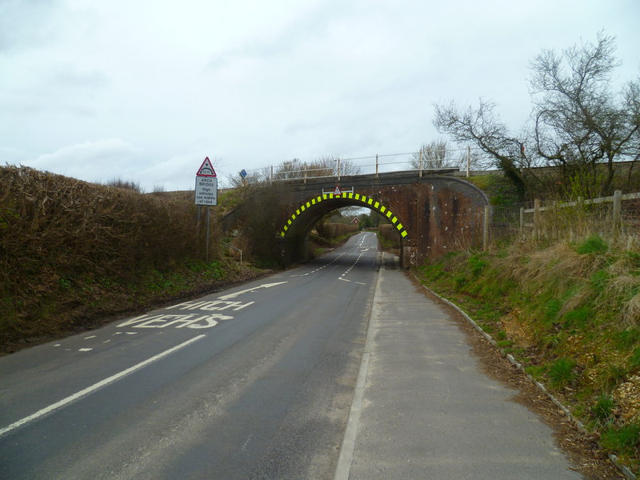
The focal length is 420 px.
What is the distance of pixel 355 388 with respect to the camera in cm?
521

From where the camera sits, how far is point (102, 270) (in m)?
9.85

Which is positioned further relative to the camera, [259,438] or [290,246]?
[290,246]

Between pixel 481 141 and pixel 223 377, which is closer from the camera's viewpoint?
pixel 223 377

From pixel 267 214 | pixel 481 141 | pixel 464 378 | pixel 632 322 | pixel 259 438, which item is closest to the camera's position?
pixel 259 438

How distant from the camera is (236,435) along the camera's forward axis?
3.89m

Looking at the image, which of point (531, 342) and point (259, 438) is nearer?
point (259, 438)

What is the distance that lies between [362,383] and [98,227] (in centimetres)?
747

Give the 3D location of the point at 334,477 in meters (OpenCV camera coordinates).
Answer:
(0.11, 1.84, 3.23)

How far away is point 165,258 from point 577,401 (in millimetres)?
11775

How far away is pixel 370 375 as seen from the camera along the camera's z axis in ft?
18.6

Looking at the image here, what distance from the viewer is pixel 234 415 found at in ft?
14.2

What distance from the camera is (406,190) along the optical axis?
25.1m

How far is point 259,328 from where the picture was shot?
8492 millimetres

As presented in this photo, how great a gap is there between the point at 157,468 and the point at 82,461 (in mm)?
628

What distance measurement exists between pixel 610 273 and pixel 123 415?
6.39 metres

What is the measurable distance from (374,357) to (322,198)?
21157mm

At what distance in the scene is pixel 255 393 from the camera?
16.3ft

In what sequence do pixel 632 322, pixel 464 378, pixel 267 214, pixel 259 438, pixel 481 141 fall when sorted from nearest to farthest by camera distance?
pixel 259 438 → pixel 632 322 → pixel 464 378 → pixel 481 141 → pixel 267 214

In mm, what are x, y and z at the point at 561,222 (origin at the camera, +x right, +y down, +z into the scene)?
(5533, -395, 9555)

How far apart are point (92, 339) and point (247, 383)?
3.62 meters

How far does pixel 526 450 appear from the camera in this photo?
3652mm

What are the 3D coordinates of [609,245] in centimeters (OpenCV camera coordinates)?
(469, 8, 676)
